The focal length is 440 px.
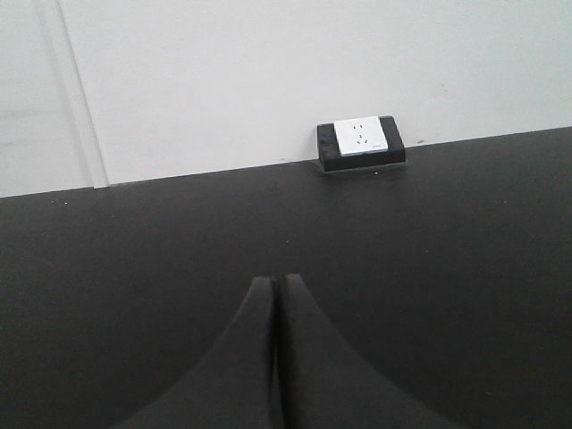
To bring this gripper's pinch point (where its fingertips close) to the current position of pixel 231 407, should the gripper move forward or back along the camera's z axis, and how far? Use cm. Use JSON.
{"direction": "back", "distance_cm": 5.9}

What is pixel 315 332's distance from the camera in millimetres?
87

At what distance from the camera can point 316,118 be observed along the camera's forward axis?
85.6 cm

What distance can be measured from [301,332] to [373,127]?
0.772m

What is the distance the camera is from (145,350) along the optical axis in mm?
390

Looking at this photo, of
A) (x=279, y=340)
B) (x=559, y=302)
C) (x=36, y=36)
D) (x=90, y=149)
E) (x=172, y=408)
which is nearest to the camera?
(x=172, y=408)

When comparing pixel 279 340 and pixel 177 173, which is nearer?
pixel 279 340

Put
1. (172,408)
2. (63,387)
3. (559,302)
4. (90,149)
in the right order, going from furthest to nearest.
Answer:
(90,149)
(559,302)
(63,387)
(172,408)

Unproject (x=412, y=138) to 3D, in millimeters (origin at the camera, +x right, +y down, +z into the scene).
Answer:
(271, -109, 879)

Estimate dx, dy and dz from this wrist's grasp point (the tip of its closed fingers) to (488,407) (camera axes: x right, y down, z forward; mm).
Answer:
(139, 111, 172)

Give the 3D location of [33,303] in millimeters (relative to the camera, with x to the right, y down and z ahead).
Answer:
(-268, 121, 490)

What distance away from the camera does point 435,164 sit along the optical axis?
2.515ft

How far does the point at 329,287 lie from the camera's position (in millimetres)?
449

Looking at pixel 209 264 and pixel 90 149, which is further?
pixel 90 149

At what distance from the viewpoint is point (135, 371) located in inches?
14.46

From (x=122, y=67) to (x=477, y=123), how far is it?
68.4cm

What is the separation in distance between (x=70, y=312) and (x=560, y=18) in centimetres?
92.4

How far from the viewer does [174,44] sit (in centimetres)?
79.6

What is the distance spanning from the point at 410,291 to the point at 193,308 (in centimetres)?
21.4

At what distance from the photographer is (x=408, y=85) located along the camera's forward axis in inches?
33.09

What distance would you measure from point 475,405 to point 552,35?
77.7 centimetres

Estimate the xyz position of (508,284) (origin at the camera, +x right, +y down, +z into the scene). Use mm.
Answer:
(218, 85, 417)

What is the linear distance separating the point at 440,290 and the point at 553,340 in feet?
0.328

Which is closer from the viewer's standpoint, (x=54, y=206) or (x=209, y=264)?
(x=209, y=264)

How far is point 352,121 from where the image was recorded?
839 mm

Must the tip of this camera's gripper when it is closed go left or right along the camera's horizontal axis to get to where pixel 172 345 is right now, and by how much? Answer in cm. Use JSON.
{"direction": "left", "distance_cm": 9.3}

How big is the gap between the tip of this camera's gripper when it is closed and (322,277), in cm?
35.7
